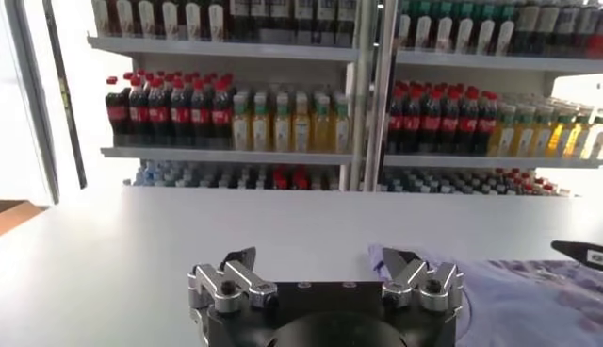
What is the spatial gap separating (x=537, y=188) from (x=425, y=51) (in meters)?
0.717

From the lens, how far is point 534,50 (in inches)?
43.30

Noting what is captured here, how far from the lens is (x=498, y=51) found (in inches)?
42.71

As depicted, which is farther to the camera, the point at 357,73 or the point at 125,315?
the point at 357,73

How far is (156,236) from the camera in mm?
433

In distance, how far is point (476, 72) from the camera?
1404 mm

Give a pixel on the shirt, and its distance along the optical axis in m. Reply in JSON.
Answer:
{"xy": [529, 293], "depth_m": 0.342}

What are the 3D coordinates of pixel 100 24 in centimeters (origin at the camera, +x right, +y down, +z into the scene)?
(-65.7, -50.0, 100.5)

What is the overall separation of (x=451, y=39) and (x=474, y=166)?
0.465m

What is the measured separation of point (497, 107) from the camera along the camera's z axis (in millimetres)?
1113

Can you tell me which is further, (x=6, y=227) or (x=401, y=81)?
(x=6, y=227)

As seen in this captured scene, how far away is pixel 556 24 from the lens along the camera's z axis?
1.072 meters

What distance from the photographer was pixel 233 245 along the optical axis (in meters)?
0.423

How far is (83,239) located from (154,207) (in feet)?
0.371

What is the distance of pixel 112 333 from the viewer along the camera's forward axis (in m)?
0.282

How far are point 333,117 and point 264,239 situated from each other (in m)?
0.765

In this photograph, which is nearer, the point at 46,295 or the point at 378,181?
the point at 46,295

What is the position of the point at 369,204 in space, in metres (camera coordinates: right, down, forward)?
(0.124, 0.046, 0.563)
